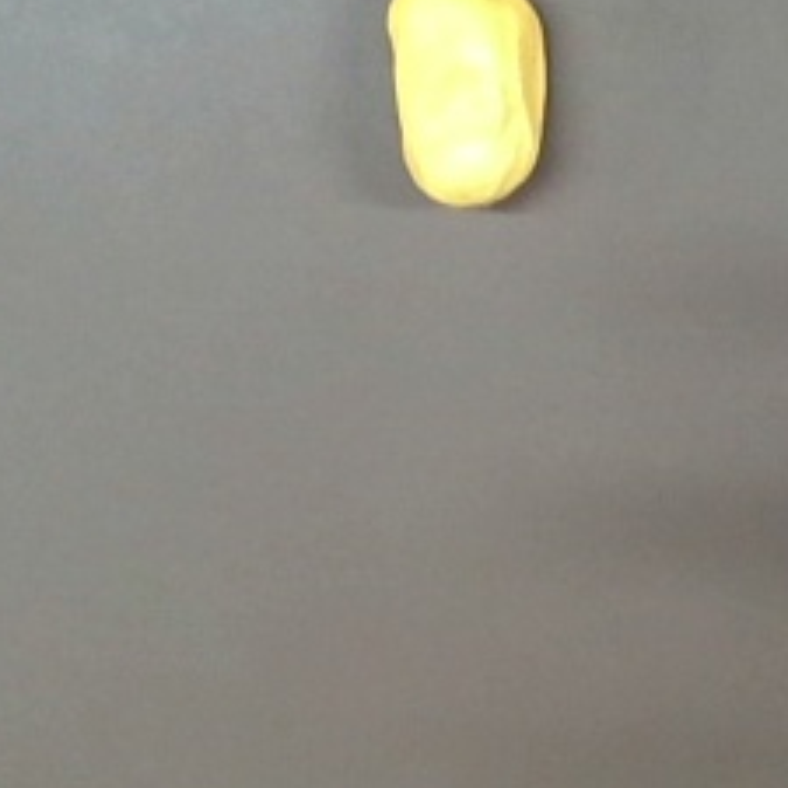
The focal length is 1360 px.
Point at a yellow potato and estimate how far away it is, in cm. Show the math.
Location: (460, 22)
Edges: (398, 89), (544, 70)
Size in the image = √((544 − 398)² + (89 − 70)²) = 147 px
True size ≈ 5.5 cm
Depth = focal length × true size / size in the image = 1360 × 5.5 / 147 = 50.9 cm
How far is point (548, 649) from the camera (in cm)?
59.7
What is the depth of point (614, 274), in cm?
55.8
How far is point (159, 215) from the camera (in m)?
0.56
